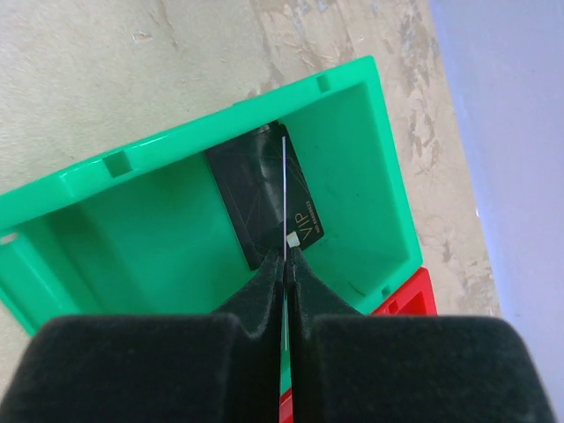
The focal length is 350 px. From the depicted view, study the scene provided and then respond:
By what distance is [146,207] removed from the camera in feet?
0.602

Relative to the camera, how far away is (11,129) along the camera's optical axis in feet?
0.494

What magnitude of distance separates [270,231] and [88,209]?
104 mm

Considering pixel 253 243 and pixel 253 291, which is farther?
pixel 253 243

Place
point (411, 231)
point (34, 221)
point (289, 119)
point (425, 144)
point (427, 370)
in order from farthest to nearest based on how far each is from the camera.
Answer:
point (425, 144) → point (289, 119) → point (411, 231) → point (34, 221) → point (427, 370)

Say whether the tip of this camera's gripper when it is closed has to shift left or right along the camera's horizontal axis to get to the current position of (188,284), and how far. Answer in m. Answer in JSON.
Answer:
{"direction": "left", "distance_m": 0.057}

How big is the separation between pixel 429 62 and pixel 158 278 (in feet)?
0.960

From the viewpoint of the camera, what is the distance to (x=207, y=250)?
0.206 metres

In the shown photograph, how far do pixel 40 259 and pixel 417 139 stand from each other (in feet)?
0.958

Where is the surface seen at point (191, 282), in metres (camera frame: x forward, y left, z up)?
(0.202, 0.056, -0.039)

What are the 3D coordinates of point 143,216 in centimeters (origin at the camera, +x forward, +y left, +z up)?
(18.3, 7.7, 0.0)

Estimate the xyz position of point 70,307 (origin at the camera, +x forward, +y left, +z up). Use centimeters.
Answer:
(13.1, 8.3, -3.5)

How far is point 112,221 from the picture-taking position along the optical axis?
0.575ft

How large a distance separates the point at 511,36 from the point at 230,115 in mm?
282

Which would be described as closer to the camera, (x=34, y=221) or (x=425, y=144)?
(x=34, y=221)

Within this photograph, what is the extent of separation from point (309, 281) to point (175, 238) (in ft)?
0.381

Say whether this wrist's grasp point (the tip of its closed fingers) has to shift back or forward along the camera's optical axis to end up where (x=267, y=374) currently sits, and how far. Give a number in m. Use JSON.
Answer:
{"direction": "back", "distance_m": 0.093}

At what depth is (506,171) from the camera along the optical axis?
13.70 inches

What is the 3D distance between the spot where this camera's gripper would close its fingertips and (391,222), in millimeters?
73

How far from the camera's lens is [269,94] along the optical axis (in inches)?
5.16

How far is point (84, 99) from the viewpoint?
164mm

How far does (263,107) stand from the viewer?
13.0 cm

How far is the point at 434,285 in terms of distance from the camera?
0.349 metres

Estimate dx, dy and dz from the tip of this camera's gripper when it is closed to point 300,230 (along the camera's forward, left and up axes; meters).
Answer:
(0.088, -0.010, 0.006)

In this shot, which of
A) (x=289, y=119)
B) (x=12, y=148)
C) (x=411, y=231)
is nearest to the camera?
(x=12, y=148)

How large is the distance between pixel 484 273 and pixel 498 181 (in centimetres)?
11.5

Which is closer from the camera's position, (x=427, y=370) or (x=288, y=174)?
(x=427, y=370)
